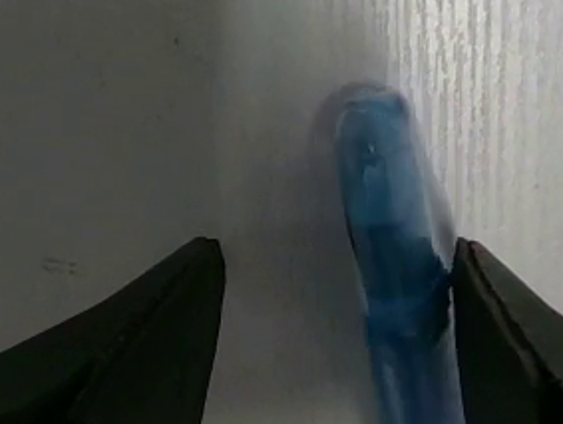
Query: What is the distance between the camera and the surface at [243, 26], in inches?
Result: It's roughly 5.4 inches from the lens.
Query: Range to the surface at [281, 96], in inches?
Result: Approximately 5.6 inches.
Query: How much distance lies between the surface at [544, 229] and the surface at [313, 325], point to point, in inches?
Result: That's roughly 2.0 inches.
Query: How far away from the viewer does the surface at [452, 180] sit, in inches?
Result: Roughly 5.9 inches from the viewpoint.
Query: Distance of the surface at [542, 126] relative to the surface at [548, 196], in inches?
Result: Around 0.6 inches.
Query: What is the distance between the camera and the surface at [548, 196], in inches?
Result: The surface at [548, 196] sits about 5.9 inches away.
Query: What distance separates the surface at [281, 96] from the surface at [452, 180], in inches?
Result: About 1.4 inches.
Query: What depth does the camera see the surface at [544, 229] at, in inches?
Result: The depth is 6.0 inches.
